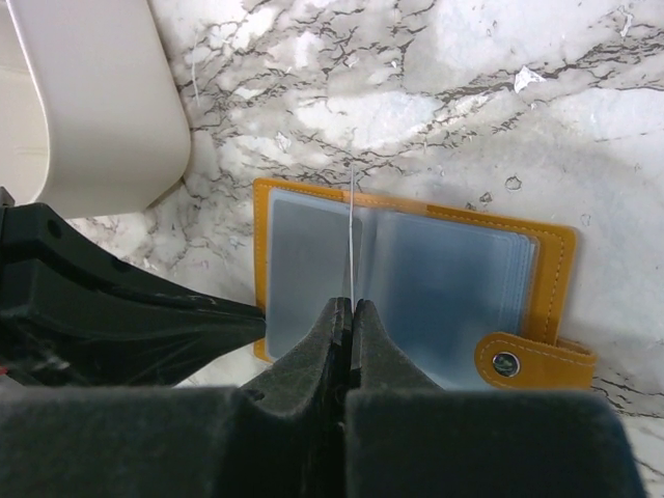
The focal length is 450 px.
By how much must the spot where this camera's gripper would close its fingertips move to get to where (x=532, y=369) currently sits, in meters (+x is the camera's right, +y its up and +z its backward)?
(0.063, -0.023, -0.005)

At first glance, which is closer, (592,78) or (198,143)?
(592,78)

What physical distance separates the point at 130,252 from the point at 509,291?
11.16 inches

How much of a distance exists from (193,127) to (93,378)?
0.154 meters

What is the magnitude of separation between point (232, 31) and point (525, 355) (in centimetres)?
21.8

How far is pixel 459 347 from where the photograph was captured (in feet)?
0.580

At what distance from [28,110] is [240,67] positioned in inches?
6.29

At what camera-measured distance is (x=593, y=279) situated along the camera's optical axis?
0.490 ft

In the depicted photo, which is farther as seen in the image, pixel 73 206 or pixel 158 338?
pixel 73 206

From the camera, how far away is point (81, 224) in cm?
39.1

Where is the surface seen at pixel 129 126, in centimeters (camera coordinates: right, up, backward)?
(-10.6, 6.5, -24.6)

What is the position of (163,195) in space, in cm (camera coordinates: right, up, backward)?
(-11.1, 3.5, -31.0)

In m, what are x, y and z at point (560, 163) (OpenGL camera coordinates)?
(0.081, 0.030, -0.152)

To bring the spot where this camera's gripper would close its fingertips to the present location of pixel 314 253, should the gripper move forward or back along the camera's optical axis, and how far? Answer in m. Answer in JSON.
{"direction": "forward", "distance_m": 0.068}

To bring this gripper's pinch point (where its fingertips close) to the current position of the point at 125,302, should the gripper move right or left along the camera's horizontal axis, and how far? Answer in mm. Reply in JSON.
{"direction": "left", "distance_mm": 94}

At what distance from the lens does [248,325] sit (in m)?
0.238

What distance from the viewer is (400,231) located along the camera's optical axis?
0.615ft

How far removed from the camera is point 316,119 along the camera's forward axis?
0.717ft

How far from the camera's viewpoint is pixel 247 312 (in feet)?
0.790

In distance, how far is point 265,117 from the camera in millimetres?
241

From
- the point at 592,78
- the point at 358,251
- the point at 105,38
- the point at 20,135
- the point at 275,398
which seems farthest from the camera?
the point at 20,135

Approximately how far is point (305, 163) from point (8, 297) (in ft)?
0.428

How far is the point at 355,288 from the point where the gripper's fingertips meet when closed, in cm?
5.6

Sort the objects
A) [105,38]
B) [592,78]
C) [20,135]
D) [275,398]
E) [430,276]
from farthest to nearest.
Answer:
[20,135] → [105,38] → [430,276] → [592,78] → [275,398]

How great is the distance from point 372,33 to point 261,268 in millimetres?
131

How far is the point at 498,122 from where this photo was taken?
0.164 metres

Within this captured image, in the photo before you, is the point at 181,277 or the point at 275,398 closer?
the point at 275,398
